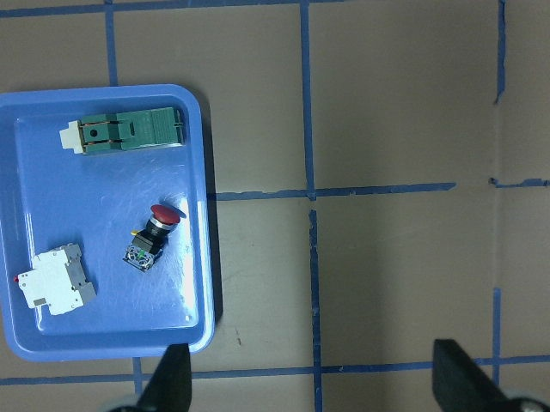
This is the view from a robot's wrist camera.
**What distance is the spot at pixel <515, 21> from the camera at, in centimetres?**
48.7

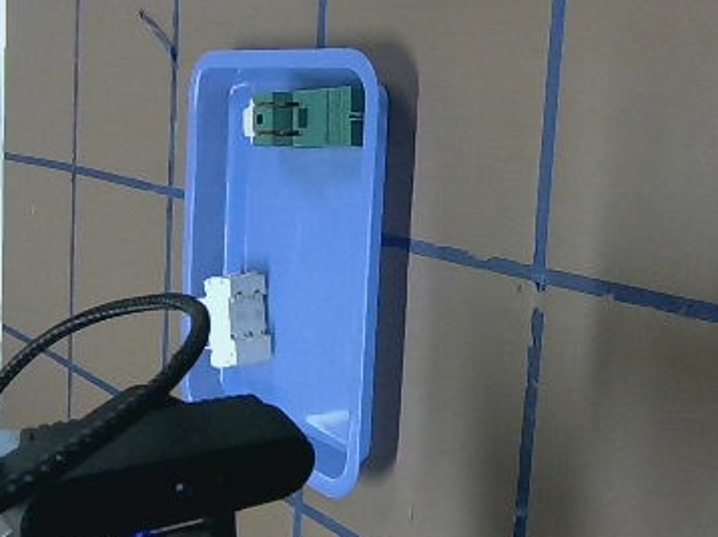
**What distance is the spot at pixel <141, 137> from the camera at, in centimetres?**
97.9

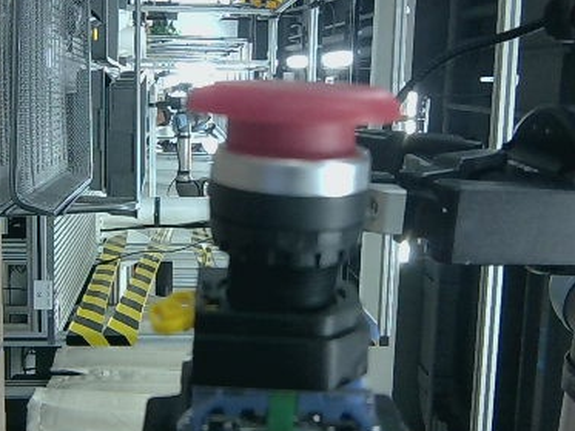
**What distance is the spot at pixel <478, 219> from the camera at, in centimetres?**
25.2

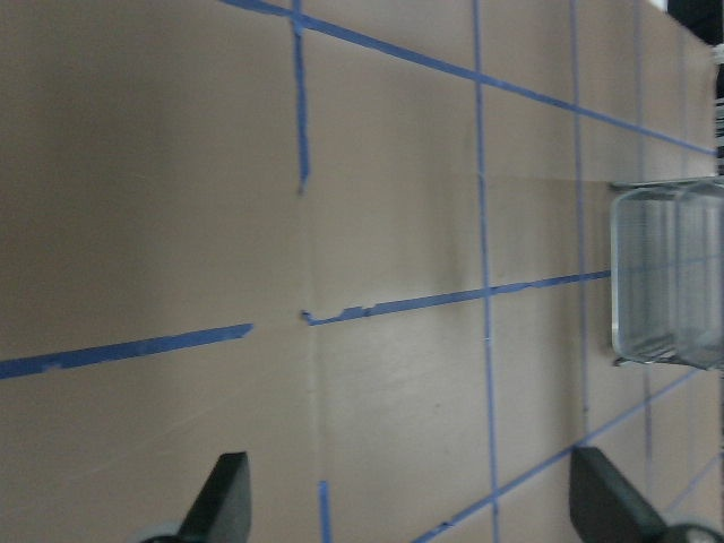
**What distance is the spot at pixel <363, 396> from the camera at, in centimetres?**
44.2

